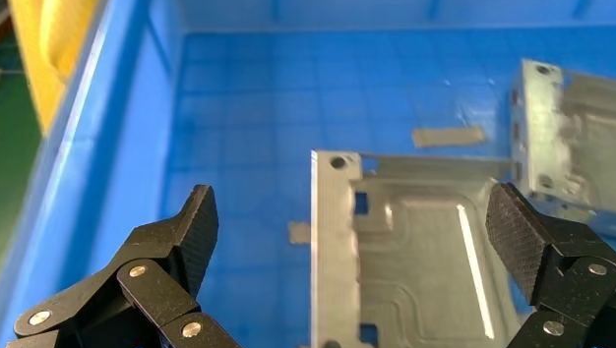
How far away from the viewer does point (250, 294) sit? 214 millimeters
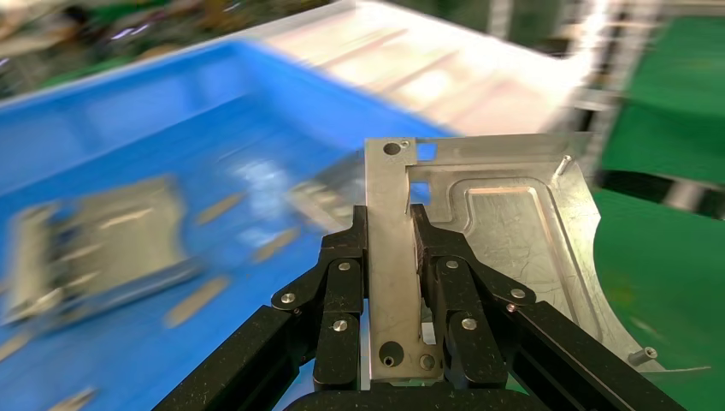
How far away from the viewer does point (606, 154) sit? 1134 millimeters
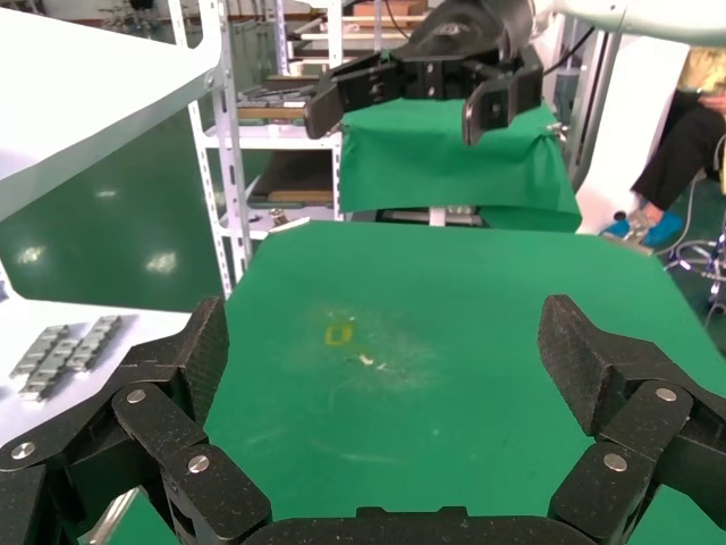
How far away from the viewer does point (517, 484) sit? 431 millimeters
